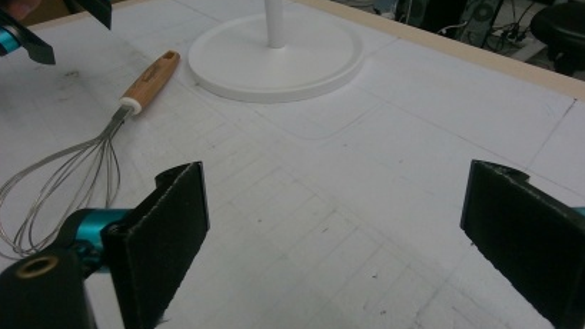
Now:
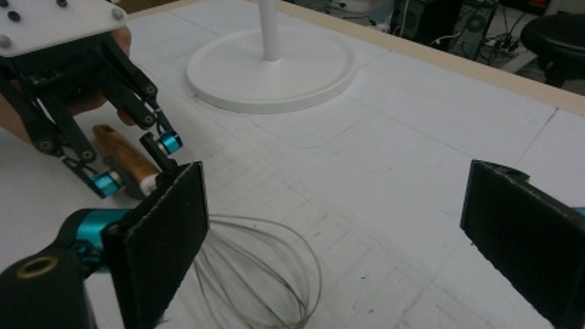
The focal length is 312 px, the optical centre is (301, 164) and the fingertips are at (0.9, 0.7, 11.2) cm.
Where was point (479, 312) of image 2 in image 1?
[498, 314]
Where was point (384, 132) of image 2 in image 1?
[393, 123]
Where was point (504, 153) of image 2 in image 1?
[520, 146]
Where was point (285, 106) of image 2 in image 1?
[290, 95]
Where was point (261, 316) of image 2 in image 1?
[265, 317]
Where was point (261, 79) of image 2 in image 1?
[265, 67]
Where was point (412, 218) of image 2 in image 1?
[425, 213]
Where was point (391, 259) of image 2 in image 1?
[403, 257]
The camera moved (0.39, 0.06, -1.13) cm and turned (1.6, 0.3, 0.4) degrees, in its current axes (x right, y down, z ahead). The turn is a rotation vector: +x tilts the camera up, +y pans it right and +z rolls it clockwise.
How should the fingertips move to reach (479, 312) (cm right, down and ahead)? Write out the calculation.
Same point in image 1: (498, 314)
Lens distortion: small
With the camera's turn undone = (498, 314) rotated by (-1.6, -0.3, -0.4) degrees = (500, 323)
Disparity in x = 500 - 479 = 21 px
Pixels from centre = 500 - 301 = 199 px
Depth = (focal length · move right - pixels from centre · move ahead) / disparity = (312 · 0.39 - 199 · (-1.13)) / 21 = (121.68 - (-224.87)) / 21 = 346.55 / 21 = 16.5 cm
Right of the camera = (x - centre x) · depth / focal length = (479 - 301) · 16.5 / 312 = 9.4 cm
Down from the camera = (y - centre y) · depth / focal length = (312 - 164) · 16.5 / 312 = 7.8 cm
From the fingertips = (right, down, depth) - fingertips = (9.4, 7.8, 16.5) - (0.9, 0.7, 11.2) = (8.5, 7.1, 5.3) cm
Between the fingers? no
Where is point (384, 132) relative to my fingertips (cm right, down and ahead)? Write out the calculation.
Same point in image 1: (393, 123)
Lens distortion: small
With the camera's turn undone = (393, 123) rotated by (-1.6, -0.3, -0.4) degrees = (391, 131)
Disparity in x = 391 - 384 = 7 px, too small to triangulate
Depth by eye ≈ 28.9 cm
Right of the camera = (x - centre x) · depth / focal length = (384 - 301) · 28.9 / 312 = 7.7 cm
Down from the camera = (y - centre y) · depth / focal length = (132 - 164) · 28.9 / 312 = -3.0 cm
From the fingertips = (right, down, depth) - fingertips = (7.7, -3.0, 28.9) - (0.9, 0.7, 11.2) = (6.8, -3.7, 17.7) cm
Between the fingers? no
